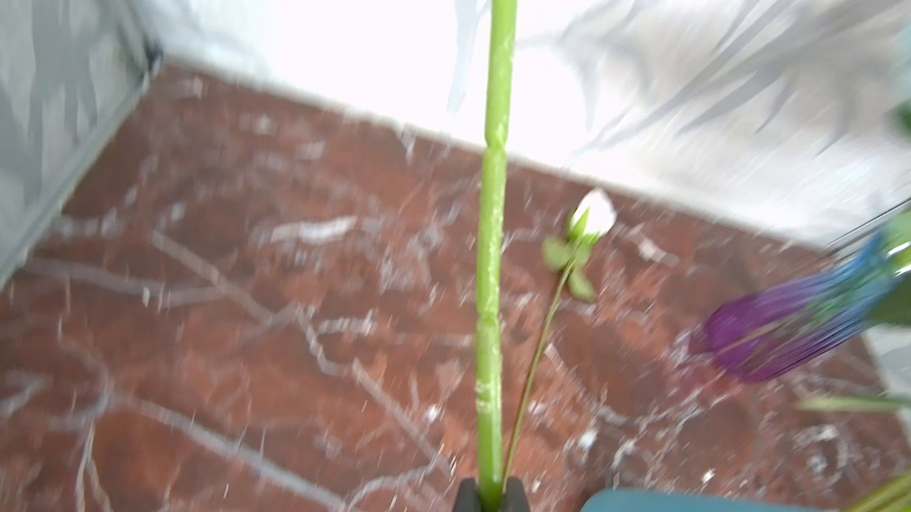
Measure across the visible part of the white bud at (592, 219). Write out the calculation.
Physical size ≈ 6.4 cm
Edges: (581, 236), (607, 197)
Size in the image = √((607 - 581)² + (236 - 197)²) = 47 px
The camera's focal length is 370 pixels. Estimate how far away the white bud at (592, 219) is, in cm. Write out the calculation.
Distance from the camera = focal length · physical size / size in the image = 370 · 6.4 / 47 = 50.4 cm
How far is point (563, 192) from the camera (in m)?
0.571
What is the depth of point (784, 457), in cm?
48.5
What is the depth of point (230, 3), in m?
0.443
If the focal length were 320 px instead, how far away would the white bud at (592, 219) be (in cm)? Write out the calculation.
Distance from the camera = focal length · physical size / size in the image = 320 · 6.4 / 47 = 43.6 cm
